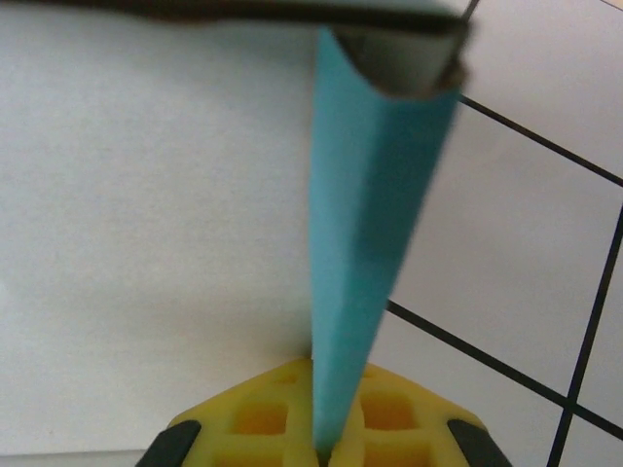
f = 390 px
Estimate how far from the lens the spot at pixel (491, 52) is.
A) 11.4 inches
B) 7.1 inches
B
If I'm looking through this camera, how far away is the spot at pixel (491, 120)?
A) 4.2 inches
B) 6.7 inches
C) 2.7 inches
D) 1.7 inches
B
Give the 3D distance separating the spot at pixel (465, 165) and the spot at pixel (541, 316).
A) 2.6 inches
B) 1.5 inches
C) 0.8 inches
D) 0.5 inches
A
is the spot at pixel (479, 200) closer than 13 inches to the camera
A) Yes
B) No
A
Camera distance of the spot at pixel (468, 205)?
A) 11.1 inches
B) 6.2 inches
B
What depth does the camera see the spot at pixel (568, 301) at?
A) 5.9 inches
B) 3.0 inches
A
